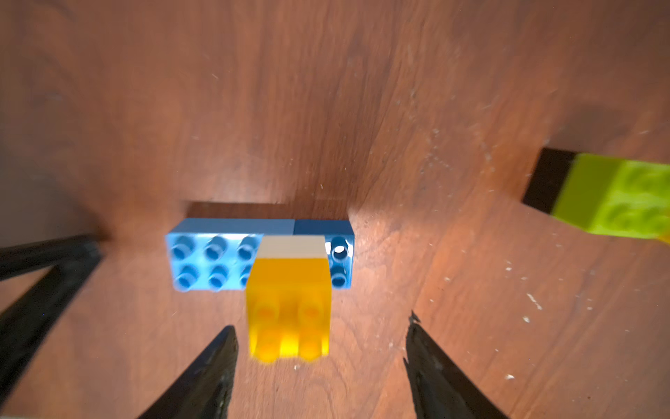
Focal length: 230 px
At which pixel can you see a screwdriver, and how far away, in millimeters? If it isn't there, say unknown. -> unknown
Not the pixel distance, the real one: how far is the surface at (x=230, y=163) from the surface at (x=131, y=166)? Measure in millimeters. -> A string stretched from the surface at (x=230, y=163) to the surface at (x=131, y=166) would measure 50 millimetres.
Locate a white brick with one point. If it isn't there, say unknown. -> (x=294, y=247)
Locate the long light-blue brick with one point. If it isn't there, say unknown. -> (x=213, y=261)
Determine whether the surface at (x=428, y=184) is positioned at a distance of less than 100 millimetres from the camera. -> No
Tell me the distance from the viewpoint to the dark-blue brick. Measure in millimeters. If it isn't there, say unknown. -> The distance from the camera to the dark-blue brick is 125 millimetres.
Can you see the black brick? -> Yes
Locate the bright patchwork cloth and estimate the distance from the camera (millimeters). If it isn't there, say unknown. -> unknown
